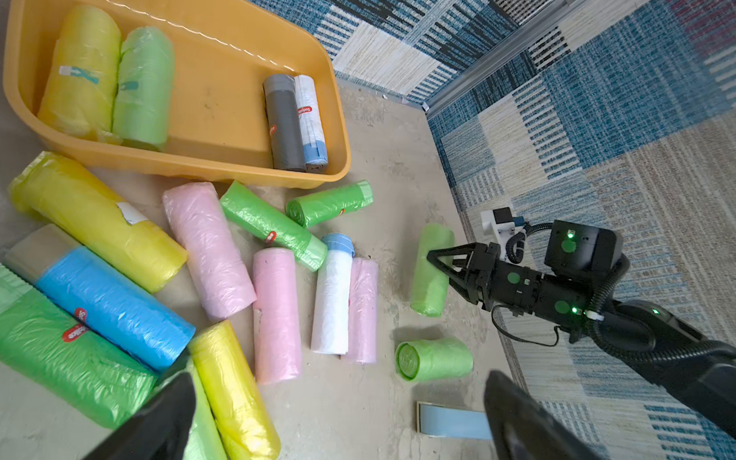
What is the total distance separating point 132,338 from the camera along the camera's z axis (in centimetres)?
23.2

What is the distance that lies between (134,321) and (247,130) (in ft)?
0.857

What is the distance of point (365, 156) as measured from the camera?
0.558 m

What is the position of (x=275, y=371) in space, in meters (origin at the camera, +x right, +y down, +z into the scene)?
(-0.096, 0.134, 0.301)

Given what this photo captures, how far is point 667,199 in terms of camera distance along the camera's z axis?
53.0 cm

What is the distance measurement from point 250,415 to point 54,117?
0.988ft

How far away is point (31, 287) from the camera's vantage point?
199mm

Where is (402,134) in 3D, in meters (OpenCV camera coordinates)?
(0.074, -0.203, 0.673)

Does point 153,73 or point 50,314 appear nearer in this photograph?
point 50,314

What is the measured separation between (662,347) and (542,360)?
393 mm

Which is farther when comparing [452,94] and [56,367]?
[452,94]

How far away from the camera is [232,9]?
1.231 feet

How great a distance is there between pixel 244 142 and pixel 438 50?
47.3 cm

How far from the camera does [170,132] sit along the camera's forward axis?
324 mm

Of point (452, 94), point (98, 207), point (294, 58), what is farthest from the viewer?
point (452, 94)

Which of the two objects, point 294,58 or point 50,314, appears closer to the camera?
point 50,314

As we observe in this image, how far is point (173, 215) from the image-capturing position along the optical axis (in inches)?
11.01

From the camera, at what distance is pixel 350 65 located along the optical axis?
0.593 meters

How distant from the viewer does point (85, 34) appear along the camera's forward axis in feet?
0.844

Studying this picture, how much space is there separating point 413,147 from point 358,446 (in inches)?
21.35

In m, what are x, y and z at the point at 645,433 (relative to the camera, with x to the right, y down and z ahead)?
(0.480, 0.330, 0.582)

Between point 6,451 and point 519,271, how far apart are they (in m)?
0.529

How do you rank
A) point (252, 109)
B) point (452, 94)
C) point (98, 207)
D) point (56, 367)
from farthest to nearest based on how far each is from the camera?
point (452, 94) → point (252, 109) → point (98, 207) → point (56, 367)
